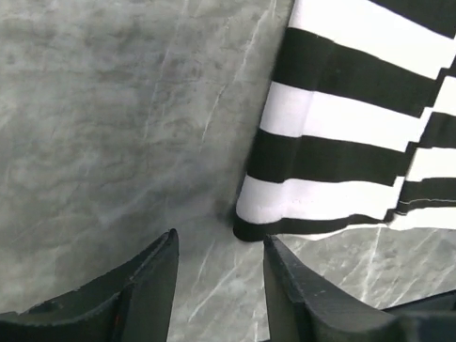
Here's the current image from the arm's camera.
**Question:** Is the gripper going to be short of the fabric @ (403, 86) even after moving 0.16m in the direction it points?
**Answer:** No.

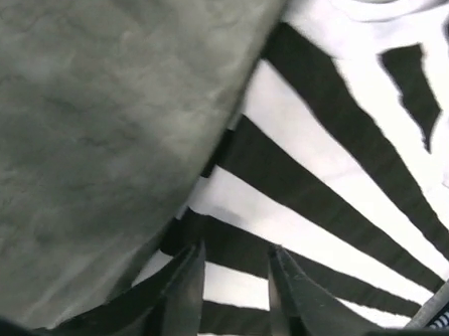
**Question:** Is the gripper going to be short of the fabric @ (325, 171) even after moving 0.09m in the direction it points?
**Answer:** No.

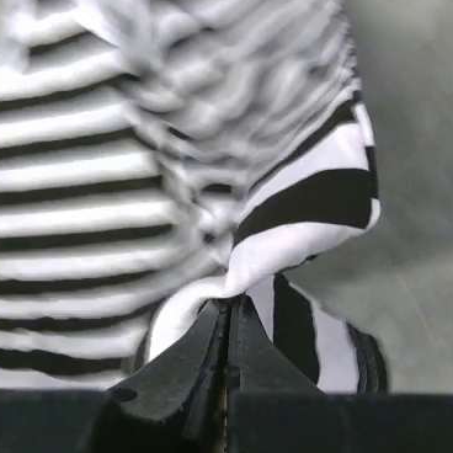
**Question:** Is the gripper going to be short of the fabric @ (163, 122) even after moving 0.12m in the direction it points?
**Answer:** Yes.

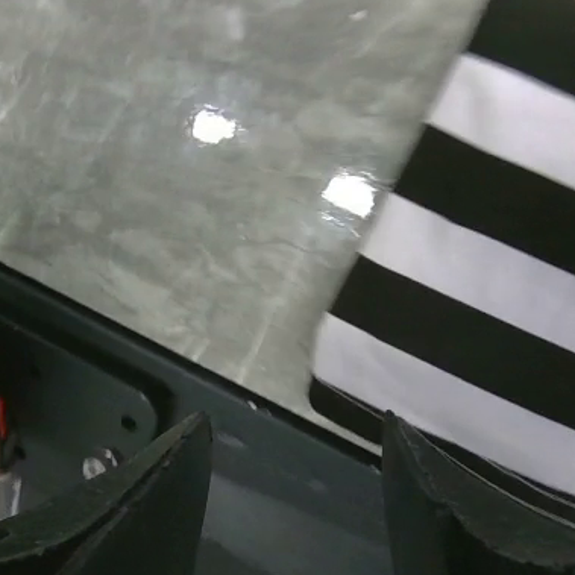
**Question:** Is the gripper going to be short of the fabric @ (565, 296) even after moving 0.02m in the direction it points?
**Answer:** Yes.

